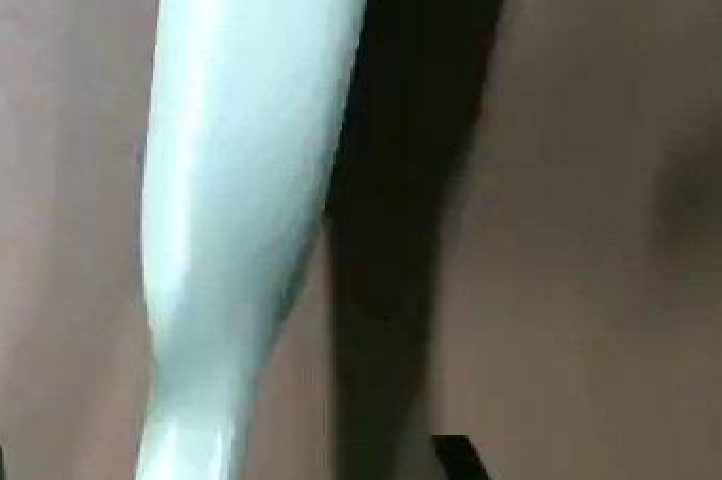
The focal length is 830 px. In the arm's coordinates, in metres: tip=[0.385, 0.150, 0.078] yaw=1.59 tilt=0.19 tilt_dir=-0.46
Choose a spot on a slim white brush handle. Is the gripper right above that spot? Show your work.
Slim white brush handle: at (266, 35)
Where the gripper would land: (224, 449)
Offset right in the picture ≈ 0.007 m
Offset up in the picture ≈ 0.078 m
Picture right, in the arm's axes = (cos(yaw), sin(yaw)) = (cos(1.59), sin(1.59)) = (-0.019, 1.000)
Picture up, in the arm's axes = (-sin(yaw), cos(yaw)) = (-1.000, -0.019)
Move = offset right × picture right + offset up × picture up = 0.007 × (-0.019, 1.000) + 0.078 × (-1.000, -0.019) = (-0.078, 0.006) m
Target = tip + move = (0.385, 0.150) + (-0.078, 0.006) = (0.307, 0.156) m
Distance to move = √((-0.078)² + 0.006²) = 0.078 m
Lined up (within 0.02 m)? 0.078 ≥ 0.02, so no
